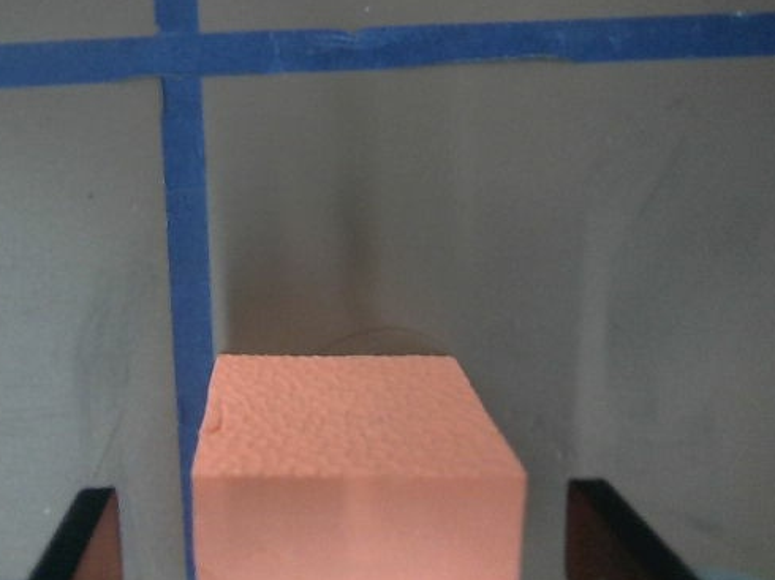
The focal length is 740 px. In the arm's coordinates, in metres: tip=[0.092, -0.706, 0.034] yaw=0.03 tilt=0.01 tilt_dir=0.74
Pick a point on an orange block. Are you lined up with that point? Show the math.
Orange block: pixel (350, 485)
Spot straight below the gripper: (337, 500)
Error right in the image: about 0.000 m
Error up in the image: about 0.018 m
Image right, in the arm's axes = (cos(yaw), sin(yaw)) = (cos(0.03), sin(0.03)) = (1.000, 0.030)
Image up, in the arm's axes = (-sin(yaw), cos(yaw)) = (-0.030, 1.000)
Move = error right * image right + error up * image up = 0.000 * (1.000, 0.030) + 0.018 * (-0.030, 1.000) = (-0.001, 0.018) m
Goal = tip + move = (0.092, -0.706) + (-0.001, 0.018) = (0.091, -0.688) m
Length of the move = sqrt((-0.001)^2 + 0.018^2) = 0.018 m
Lined up (within 0.02 m)? 0.018 < 0.02, so yes
